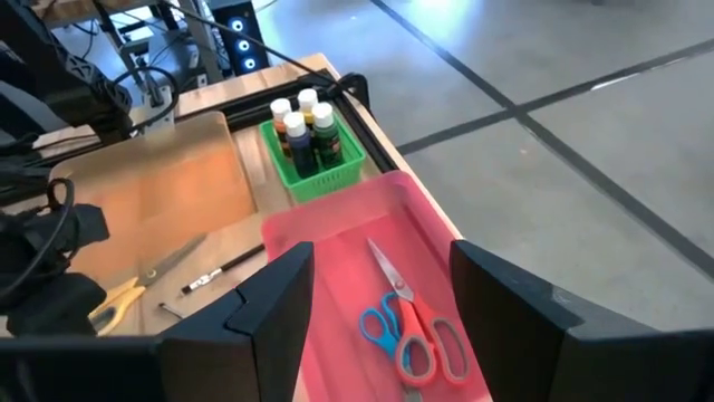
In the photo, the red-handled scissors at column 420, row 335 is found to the right of the gripper.
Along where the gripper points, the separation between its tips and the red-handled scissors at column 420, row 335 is 8 in.
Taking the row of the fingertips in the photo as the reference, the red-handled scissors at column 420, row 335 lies below it.
